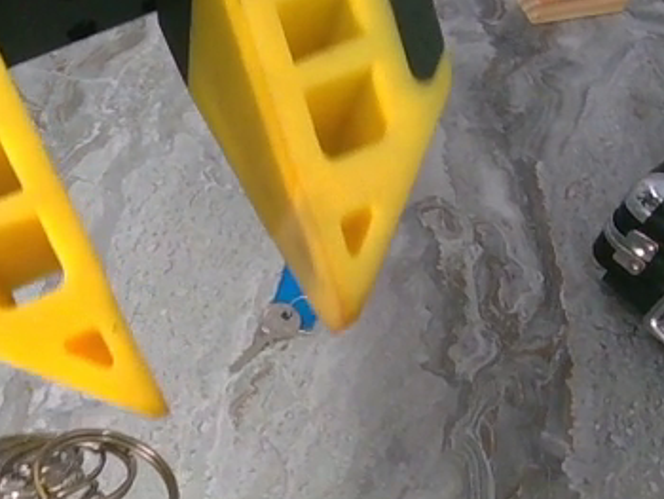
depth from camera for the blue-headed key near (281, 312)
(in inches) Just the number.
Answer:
13.7
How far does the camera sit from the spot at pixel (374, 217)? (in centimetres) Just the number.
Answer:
10.4
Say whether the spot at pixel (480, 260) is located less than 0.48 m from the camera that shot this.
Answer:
Yes.
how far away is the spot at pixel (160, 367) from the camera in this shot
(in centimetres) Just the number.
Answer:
32.8
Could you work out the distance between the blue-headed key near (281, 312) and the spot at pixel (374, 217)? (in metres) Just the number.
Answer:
0.247
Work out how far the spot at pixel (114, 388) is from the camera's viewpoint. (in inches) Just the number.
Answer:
3.7
